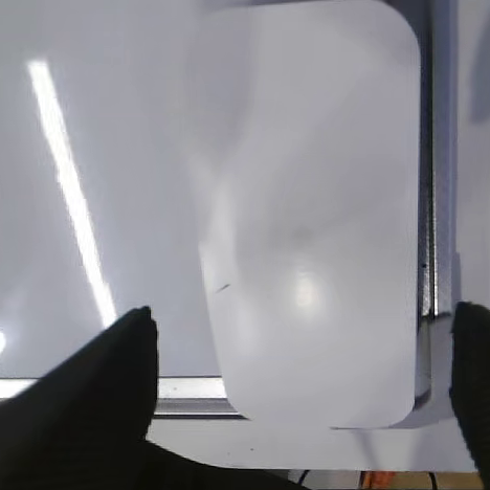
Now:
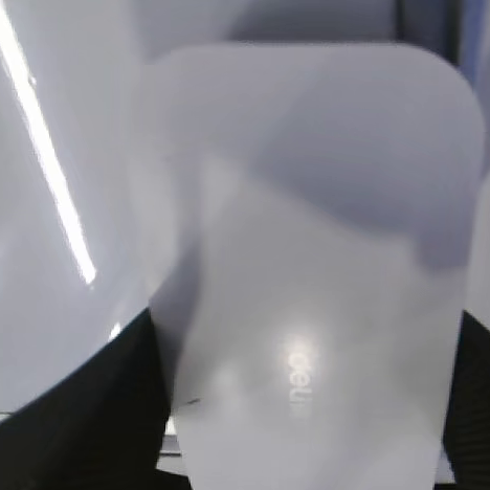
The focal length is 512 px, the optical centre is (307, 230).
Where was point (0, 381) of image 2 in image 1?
[52, 357]
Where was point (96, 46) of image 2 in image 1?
[161, 54]
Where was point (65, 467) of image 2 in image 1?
on the gripper
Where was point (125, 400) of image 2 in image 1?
on the gripper
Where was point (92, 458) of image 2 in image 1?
on the gripper
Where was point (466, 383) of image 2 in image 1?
on the gripper
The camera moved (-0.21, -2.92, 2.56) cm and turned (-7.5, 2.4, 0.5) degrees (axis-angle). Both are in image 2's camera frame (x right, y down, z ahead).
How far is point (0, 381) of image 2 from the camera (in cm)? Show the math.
In image 1: (52, 357)
Lens distortion: small
Corrected for the turn = (52, 357) rotated by (7.5, -2.4, -0.5) degrees = (32, 292)
Shift in y = 292 − 381 = -89 px
Pixels from centre = 292 − 230 = 62 px
Depth = (focal length × move down − pixels from centre × move ahead) ÷ shift = (512 × (-2.92) − 62 × 2.56) ÷ (-89) = (-1495.04 − 158.72) ÷ (-89) = -1653.76 ÷ (-89) = 18.6 cm
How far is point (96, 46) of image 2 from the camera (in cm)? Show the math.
In image 1: (161, 54)
Lens distortion: small
Corrected for the turn = (161, 54) rotated by (7.5, -2.4, -0.5) degrees = (126, -26)
Shift in y = -26 − 46 = -72 px
Pixels from centre = -26 − 230 = -256 px
Depth = (focal length × move down − pixels from centre × move ahead) ÷ shift = (512 × (-2.92) − (-256) × 2.56) ÷ (-72) = (-1495.04 − (-655.36)) ÷ (-72) = -839.68 ÷ (-72) = 11.7 cm
